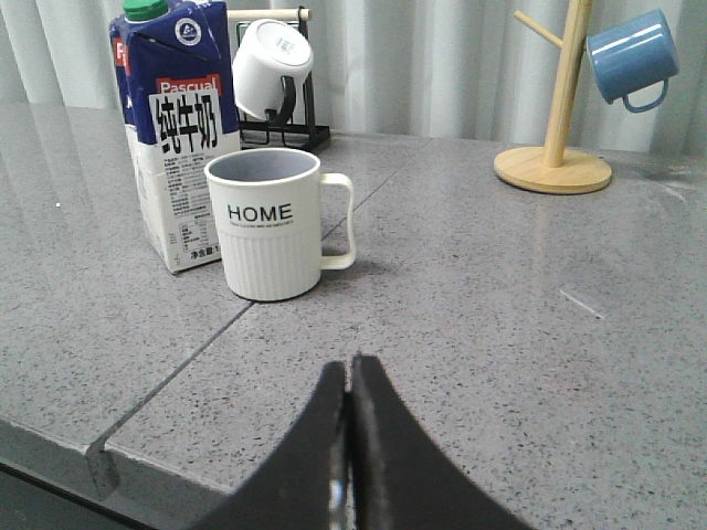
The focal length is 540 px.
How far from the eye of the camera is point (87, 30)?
983 millimetres

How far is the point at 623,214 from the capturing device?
20.81 inches

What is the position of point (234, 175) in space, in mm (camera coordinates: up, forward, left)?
(58, 409, 87)

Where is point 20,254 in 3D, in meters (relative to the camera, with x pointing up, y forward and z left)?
(-0.002, 0.494, 0.297)

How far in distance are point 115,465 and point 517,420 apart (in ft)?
0.710

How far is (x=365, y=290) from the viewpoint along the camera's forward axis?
0.419 metres

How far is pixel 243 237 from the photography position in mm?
379

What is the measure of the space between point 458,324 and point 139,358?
0.701ft

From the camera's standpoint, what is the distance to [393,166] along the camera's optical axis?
680 millimetres

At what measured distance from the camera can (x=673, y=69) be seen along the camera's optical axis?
51.7cm

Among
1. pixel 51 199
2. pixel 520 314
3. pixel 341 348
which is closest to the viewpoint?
pixel 341 348

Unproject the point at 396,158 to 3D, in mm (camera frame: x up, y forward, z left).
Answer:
(122, 707, -59)

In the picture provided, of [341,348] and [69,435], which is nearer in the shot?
[69,435]

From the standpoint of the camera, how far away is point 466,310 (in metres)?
0.391

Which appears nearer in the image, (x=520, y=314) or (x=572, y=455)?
(x=572, y=455)

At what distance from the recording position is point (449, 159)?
695mm

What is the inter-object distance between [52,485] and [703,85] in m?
0.782

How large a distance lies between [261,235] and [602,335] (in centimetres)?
23.8

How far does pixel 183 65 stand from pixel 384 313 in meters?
0.228

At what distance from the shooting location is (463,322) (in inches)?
14.90

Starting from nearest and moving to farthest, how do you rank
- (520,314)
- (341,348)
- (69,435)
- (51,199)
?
(69,435) → (341,348) → (520,314) → (51,199)

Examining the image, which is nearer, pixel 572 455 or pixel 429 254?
pixel 572 455

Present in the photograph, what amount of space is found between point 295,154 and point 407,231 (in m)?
0.146
